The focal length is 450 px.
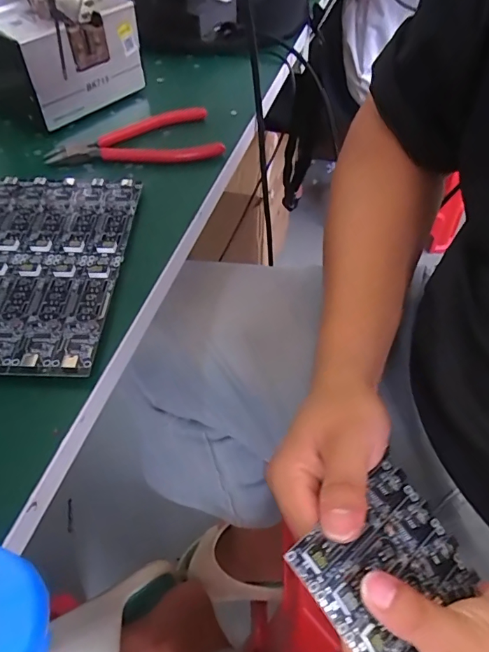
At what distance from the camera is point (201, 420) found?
0.47 m

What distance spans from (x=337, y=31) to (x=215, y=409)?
96.1cm

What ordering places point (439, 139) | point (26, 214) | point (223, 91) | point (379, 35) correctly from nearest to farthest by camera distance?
point (439, 139) → point (26, 214) → point (223, 91) → point (379, 35)

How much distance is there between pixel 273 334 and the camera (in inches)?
17.40

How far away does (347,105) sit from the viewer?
115.3cm

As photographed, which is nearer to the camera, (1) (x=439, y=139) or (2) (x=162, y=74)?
(1) (x=439, y=139)

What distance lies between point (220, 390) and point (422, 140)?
0.26 metres

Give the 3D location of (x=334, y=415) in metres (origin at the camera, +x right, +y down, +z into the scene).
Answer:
(0.055, 0.056, 0.276)

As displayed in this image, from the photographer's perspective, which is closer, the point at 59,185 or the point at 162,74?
the point at 59,185

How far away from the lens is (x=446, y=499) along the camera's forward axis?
33.4 cm

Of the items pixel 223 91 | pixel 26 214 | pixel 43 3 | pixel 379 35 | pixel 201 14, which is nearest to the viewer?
pixel 26 214

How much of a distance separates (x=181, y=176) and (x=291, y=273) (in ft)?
0.48

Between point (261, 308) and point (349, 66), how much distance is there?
882 mm

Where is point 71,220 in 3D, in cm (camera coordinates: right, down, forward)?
(-13.0, -7.9, 34.3)

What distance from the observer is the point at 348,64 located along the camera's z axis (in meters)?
1.07

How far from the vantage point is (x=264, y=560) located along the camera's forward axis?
0.64 metres

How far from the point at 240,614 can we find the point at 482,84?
904 mm

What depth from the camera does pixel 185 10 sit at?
0.54 meters

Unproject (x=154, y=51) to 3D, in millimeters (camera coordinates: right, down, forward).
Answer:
(-98, -297, 508)

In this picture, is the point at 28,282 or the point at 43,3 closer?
the point at 28,282

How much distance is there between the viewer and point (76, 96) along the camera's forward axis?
428 millimetres

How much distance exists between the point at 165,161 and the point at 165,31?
218 mm

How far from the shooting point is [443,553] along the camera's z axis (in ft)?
0.84
